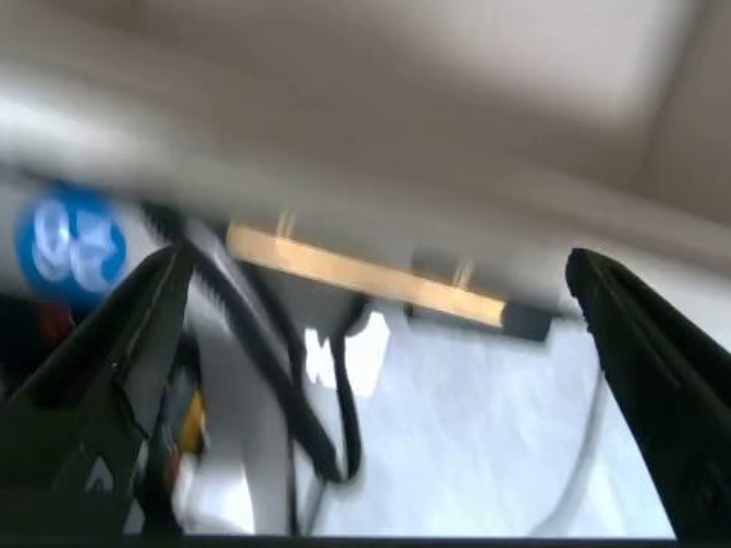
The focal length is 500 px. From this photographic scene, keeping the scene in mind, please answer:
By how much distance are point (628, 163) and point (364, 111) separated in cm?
17.6

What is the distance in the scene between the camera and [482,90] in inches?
12.71

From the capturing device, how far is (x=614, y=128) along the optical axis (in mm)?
333

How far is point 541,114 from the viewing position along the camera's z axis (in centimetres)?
33.0

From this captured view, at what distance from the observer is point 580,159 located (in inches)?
13.24

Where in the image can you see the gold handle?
[364,277]

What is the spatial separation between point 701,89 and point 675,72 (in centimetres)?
3.1

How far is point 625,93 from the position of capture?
1.081ft

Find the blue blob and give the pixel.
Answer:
(73, 242)

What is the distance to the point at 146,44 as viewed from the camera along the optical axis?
0.29 metres

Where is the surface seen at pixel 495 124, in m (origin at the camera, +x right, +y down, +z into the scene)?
(0.085, -0.098, 0.328)

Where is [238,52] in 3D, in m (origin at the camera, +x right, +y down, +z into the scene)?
(-0.078, -0.135, 0.300)

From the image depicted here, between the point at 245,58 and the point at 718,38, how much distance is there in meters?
0.27

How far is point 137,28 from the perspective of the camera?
285mm

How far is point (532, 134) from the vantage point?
0.33 m

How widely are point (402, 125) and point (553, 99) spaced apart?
0.331 ft
